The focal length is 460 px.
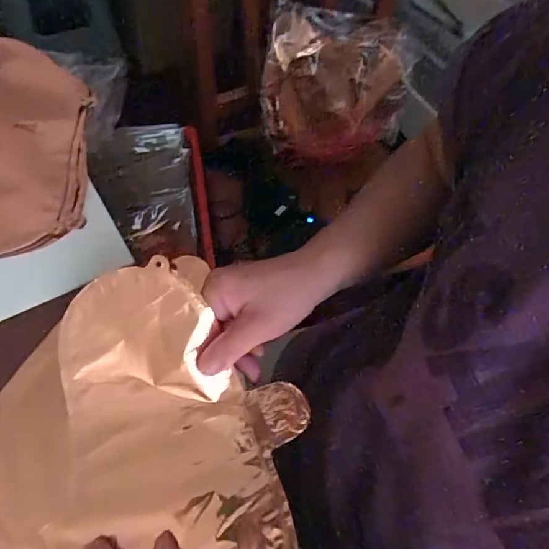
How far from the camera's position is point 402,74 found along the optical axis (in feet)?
3.07

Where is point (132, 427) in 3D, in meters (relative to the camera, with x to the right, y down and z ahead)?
(-0.101, 0.108, 0.318)

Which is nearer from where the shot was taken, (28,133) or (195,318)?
(195,318)

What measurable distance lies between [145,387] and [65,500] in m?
0.09

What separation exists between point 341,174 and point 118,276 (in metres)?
0.70

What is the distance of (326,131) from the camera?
929mm

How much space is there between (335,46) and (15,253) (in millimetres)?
738

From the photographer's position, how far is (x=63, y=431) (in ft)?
1.03

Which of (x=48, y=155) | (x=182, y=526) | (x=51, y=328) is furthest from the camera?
(x=48, y=155)

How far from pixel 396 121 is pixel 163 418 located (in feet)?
2.72

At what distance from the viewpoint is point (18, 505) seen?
289 mm

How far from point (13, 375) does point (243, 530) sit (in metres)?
0.20

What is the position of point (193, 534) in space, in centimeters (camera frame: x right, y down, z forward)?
(-5.4, 17.1, 29.9)

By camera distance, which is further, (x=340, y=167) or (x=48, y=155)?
(x=340, y=167)

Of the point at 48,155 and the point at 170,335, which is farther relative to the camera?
the point at 48,155

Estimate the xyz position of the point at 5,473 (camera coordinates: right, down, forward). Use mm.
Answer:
(-180, 133, 296)

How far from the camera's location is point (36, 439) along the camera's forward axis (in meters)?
0.31

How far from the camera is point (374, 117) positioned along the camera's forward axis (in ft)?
3.09

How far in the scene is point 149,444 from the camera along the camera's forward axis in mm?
317

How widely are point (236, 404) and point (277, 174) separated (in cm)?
64.8

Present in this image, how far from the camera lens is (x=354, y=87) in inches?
36.27

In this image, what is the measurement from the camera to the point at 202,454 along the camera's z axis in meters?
0.32

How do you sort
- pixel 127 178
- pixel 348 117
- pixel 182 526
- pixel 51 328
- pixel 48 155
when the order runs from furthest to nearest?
pixel 348 117
pixel 127 178
pixel 48 155
pixel 51 328
pixel 182 526
